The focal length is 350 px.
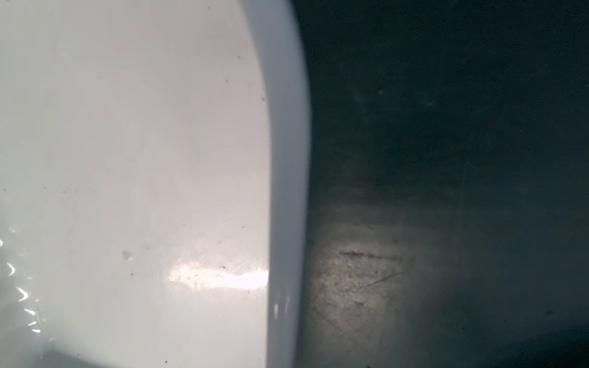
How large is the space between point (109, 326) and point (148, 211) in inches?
2.85

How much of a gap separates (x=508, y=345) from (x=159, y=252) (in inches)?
5.51

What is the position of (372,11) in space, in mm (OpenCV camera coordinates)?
(21, -43, 100)

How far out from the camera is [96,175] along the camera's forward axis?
0.129 meters

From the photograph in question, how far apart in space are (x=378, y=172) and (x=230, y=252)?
0.202ft

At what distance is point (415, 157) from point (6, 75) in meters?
0.145

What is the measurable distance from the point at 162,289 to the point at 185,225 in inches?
1.40

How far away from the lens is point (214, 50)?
0.106 m

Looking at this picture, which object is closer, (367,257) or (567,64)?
(567,64)

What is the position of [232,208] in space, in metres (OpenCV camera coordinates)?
(-0.023, 0.008, 0.124)

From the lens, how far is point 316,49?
10.5 cm

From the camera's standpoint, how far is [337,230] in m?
0.126

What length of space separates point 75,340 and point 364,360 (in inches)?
5.80

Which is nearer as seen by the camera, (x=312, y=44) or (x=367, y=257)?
(x=312, y=44)

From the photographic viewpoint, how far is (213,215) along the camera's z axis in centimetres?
12.7

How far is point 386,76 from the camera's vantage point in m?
0.105

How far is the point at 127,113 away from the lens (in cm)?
11.8

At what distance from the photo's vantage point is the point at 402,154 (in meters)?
0.112

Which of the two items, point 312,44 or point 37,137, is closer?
point 312,44

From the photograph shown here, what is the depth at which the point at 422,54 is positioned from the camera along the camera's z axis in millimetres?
102

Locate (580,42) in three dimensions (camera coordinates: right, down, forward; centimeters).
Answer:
(7.2, -3.3, 9.6)
